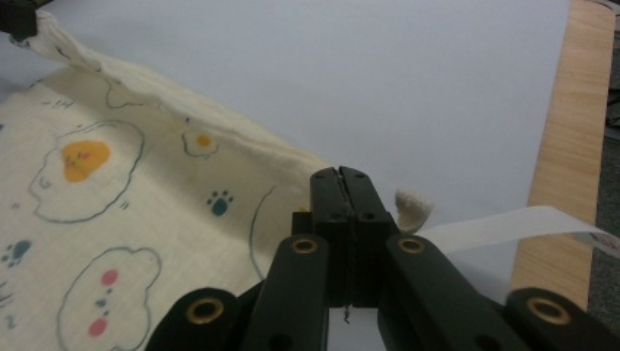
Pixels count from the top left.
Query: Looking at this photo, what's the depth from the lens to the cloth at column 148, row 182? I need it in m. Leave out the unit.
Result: 0.198
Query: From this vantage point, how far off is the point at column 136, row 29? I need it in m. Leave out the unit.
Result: 0.312
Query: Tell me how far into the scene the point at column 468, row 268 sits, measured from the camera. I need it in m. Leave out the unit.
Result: 0.152
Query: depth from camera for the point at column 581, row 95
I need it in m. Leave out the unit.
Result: 0.240
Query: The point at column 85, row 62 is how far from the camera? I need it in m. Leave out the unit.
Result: 0.256
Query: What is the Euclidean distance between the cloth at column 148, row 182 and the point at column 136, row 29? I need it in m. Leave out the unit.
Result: 0.199
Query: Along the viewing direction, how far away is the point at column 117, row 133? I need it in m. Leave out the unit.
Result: 0.225
